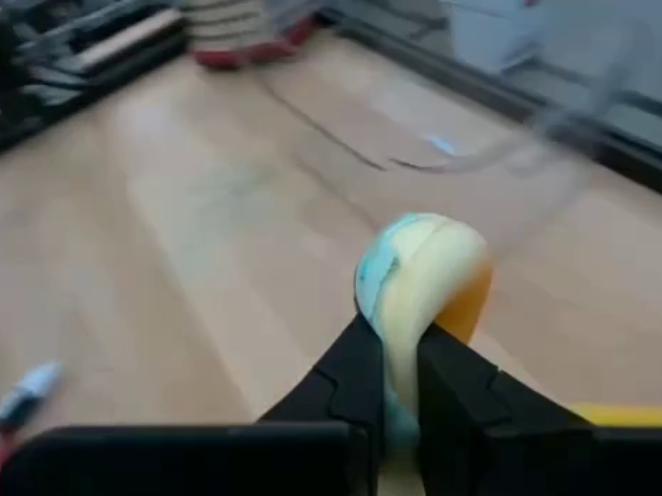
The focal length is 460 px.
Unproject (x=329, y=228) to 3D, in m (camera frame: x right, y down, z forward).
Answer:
(-0.001, -0.015, 0.357)

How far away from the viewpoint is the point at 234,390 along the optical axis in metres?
0.292

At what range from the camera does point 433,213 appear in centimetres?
33.9

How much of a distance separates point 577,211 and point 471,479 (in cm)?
29.5

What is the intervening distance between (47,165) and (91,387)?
32.7cm

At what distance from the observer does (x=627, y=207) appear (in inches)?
11.77

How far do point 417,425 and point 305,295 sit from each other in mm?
240

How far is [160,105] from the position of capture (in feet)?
1.809

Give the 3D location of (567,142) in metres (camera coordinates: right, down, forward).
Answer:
(0.177, -0.079, 0.337)

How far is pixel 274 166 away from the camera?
1.387 feet

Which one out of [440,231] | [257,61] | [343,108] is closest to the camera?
[440,231]

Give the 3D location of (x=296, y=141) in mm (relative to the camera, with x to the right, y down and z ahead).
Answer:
(-32, -102, 438)

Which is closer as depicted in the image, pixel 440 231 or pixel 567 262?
pixel 440 231

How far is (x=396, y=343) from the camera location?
3.50 inches

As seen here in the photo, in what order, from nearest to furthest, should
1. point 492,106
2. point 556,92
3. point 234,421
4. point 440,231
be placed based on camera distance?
point 440,231
point 234,421
point 556,92
point 492,106

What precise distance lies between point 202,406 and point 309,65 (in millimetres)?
386

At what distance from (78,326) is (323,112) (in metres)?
0.289

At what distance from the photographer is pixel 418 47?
0.455 m

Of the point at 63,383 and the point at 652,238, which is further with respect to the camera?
the point at 63,383

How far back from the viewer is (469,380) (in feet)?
0.228

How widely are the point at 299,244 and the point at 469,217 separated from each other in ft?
0.422

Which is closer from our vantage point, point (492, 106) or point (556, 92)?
point (556, 92)

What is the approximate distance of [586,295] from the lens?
27.0 centimetres
